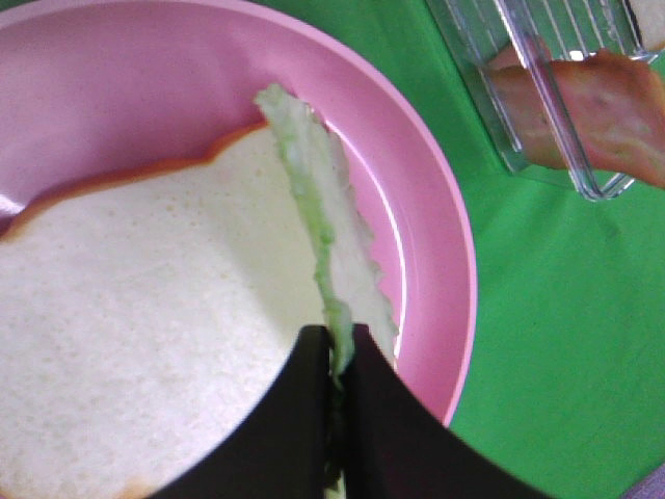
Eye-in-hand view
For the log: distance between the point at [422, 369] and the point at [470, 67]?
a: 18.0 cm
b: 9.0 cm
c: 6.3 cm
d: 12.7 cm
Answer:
d
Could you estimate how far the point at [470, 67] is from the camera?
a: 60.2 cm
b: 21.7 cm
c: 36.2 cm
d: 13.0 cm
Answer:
b
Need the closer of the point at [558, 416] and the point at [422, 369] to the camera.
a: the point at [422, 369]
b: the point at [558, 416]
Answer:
a
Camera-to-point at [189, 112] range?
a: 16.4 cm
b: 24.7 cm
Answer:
a
